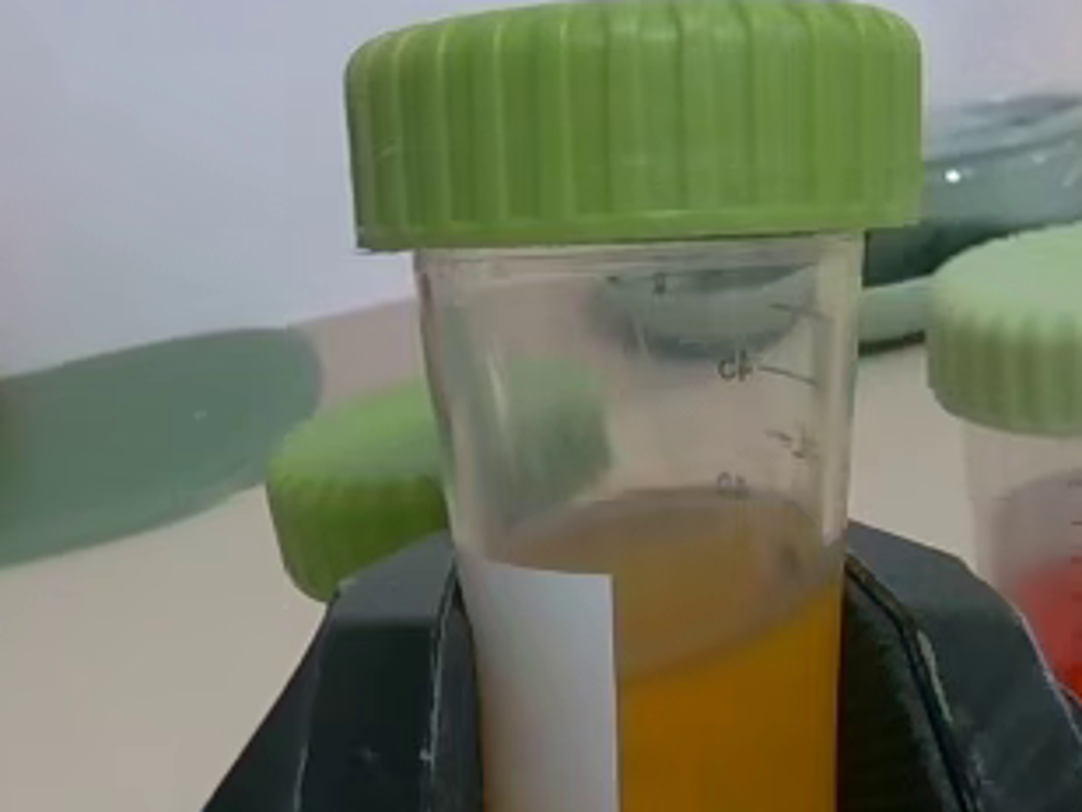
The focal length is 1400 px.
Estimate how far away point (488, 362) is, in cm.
7.9
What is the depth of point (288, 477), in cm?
12.7
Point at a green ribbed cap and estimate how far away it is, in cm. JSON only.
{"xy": [670, 113], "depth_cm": 7.0}
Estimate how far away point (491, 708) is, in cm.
8.2
